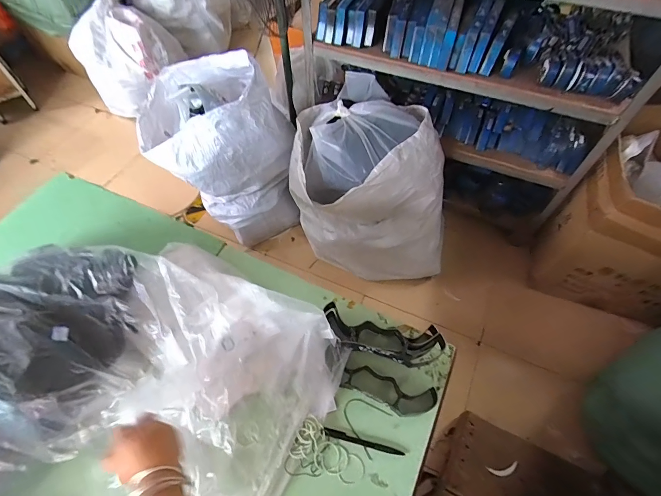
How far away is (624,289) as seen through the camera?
119.7 centimetres

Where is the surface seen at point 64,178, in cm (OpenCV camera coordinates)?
(-68.9, -18.1, 90.2)

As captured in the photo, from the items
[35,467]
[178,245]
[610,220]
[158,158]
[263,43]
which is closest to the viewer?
[35,467]

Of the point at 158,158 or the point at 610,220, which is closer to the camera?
the point at 610,220

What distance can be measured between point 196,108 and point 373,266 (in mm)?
921

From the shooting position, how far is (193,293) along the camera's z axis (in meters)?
0.65

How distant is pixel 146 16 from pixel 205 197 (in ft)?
3.85

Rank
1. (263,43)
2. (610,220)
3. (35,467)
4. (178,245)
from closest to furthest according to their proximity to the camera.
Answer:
(35,467), (178,245), (610,220), (263,43)

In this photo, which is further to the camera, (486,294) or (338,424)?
(486,294)

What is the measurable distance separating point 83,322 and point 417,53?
44.38 inches

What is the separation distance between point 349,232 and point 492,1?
0.88 m

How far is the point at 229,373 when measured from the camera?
0.61 metres

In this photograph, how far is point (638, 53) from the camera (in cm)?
91.5

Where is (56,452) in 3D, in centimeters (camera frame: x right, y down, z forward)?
(-42.1, 31.4, 53.4)

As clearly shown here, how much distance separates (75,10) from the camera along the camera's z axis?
70.89 inches

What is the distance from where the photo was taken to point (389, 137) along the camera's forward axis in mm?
1173

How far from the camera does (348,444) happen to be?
567 mm

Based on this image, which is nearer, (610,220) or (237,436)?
(237,436)

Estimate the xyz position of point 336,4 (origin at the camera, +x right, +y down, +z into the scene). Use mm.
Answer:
(19, -780, 1114)

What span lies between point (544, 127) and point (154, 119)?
1516mm

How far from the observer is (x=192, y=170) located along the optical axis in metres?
1.32

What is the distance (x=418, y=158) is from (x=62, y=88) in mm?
2351

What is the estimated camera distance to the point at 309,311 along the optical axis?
61.9cm
